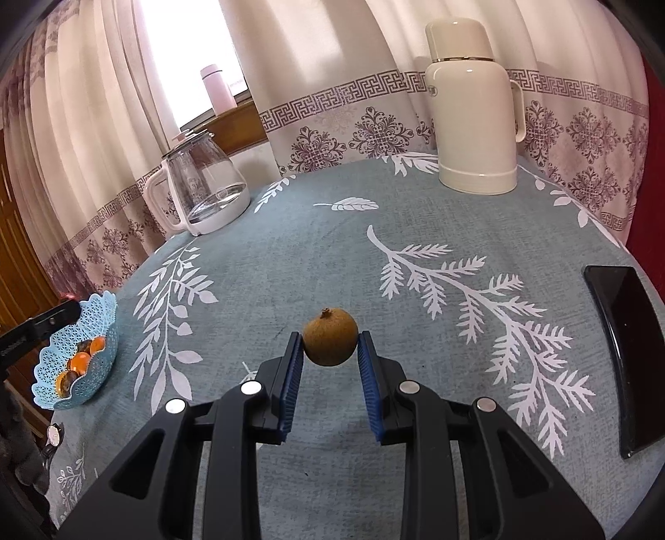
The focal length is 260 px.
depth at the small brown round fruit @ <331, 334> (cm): 11.5
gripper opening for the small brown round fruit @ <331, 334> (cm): 2.8
